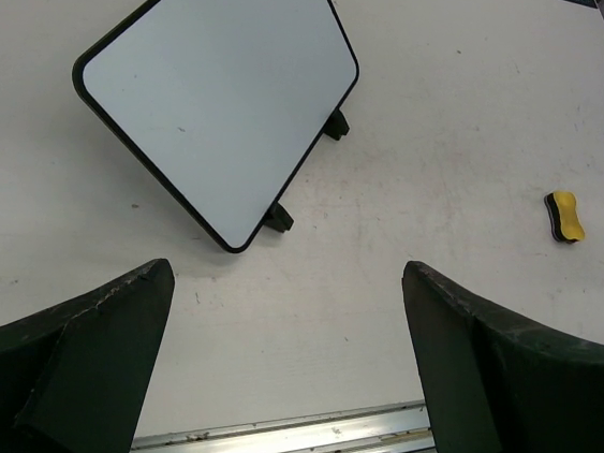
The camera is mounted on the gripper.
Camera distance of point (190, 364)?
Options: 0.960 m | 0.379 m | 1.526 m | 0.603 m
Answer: 0.379 m
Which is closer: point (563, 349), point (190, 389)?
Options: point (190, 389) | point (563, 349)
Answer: point (563, 349)
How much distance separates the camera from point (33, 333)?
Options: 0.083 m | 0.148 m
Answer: 0.083 m
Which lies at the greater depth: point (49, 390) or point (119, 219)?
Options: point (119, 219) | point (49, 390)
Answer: point (119, 219)
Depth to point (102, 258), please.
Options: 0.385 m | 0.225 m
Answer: 0.385 m
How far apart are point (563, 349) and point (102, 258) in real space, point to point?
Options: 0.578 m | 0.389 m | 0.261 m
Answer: 0.389 m
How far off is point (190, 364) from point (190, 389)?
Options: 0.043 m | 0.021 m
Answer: 0.021 m
